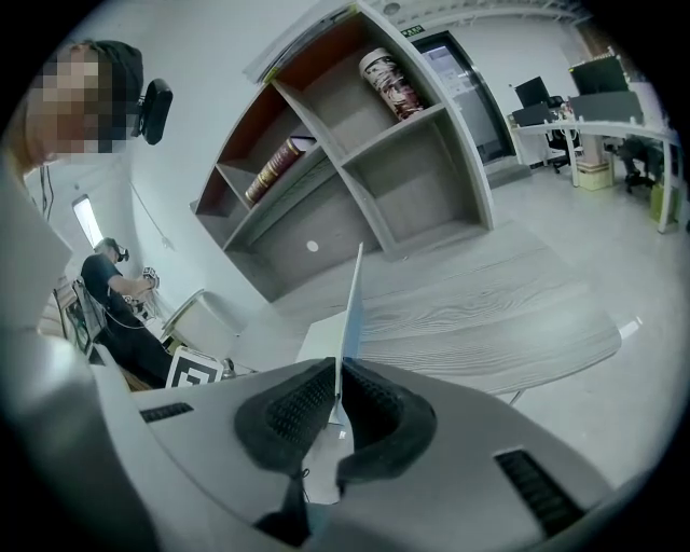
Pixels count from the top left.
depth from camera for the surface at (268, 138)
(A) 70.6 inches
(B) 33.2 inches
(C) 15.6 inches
(C)
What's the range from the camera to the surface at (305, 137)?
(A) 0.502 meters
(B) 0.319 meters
(B)
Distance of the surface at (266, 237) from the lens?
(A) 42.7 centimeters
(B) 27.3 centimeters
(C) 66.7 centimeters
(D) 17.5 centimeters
(C)
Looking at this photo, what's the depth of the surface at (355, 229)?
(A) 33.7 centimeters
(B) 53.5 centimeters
(B)
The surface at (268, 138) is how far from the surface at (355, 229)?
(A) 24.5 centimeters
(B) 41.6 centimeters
(B)
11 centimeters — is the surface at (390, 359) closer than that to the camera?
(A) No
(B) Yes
(A)
